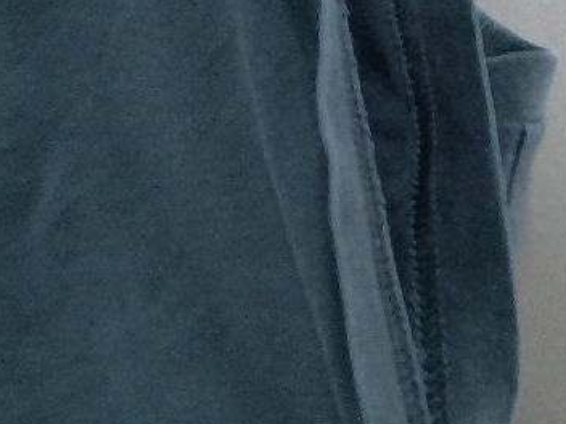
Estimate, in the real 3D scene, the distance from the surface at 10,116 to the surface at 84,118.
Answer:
About 2.2 cm, straight-line.
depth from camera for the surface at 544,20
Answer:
The camera is 20.5 cm from the surface at 544,20.
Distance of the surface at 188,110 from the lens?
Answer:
Somewhere near 23.1 cm.
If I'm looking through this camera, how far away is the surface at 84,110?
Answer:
The camera is 23.9 cm from the surface at 84,110.
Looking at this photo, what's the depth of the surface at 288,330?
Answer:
Close to 21.6 cm.
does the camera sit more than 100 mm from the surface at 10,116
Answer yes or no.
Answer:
yes
